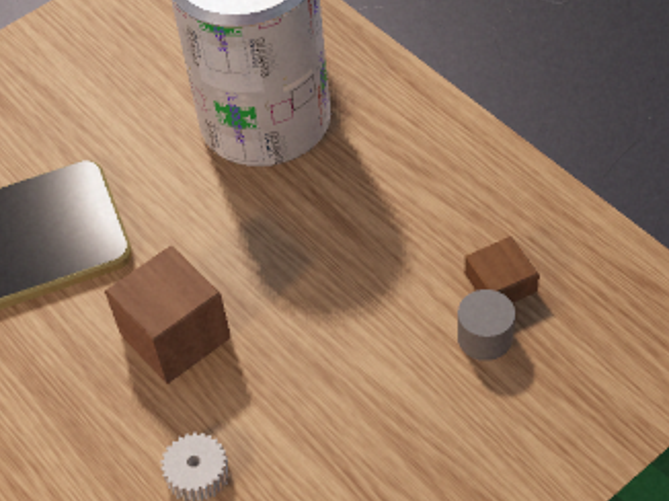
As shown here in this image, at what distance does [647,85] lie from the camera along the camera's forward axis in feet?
2.381

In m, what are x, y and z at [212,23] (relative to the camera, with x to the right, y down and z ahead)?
(-0.059, -0.108, 0.623)

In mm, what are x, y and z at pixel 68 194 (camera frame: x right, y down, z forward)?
(-143, -30, 693)

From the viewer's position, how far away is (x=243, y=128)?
2.225 ft

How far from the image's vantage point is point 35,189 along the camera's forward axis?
69.6 centimetres

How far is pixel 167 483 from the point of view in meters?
0.587

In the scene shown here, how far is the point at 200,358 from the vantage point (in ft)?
2.068

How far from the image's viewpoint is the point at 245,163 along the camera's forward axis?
70.1 centimetres

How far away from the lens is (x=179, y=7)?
63.1 centimetres

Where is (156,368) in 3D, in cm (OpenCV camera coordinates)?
(-8.6, 5.7, 62.2)

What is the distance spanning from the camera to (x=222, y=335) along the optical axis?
632mm

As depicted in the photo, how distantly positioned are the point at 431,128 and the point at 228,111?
11.8cm

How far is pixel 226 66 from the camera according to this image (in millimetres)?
644
